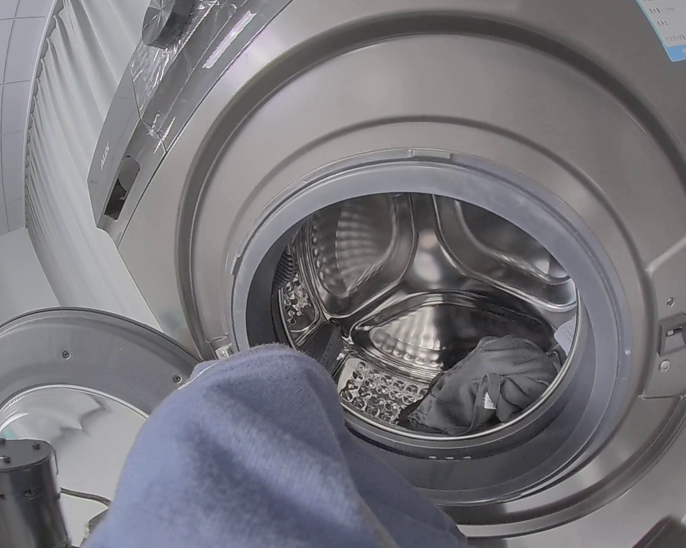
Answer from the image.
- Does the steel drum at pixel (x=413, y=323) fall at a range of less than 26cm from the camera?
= no
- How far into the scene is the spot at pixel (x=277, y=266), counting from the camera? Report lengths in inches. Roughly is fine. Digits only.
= 10
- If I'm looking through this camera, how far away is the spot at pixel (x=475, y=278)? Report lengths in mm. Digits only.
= 410
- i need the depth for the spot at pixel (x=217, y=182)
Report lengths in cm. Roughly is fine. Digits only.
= 20
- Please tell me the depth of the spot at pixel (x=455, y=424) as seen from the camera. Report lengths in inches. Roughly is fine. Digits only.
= 11
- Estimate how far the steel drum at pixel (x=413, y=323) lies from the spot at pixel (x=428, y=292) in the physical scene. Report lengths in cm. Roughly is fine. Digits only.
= 8
